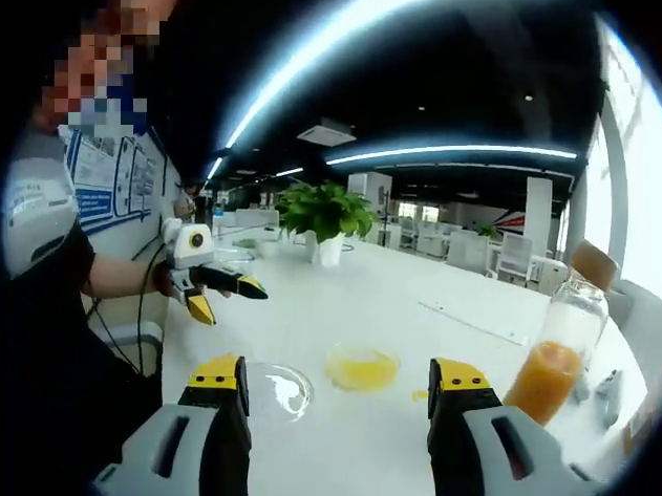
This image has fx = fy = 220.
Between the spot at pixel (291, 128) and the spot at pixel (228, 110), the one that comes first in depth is the spot at pixel (228, 110).
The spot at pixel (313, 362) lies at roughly 0.28 m from the camera.
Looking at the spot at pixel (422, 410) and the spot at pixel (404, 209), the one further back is the spot at pixel (404, 209).
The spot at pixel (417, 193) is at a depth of 5.21 m.
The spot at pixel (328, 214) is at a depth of 0.73 m.
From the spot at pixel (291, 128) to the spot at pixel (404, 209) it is 3.34 m.
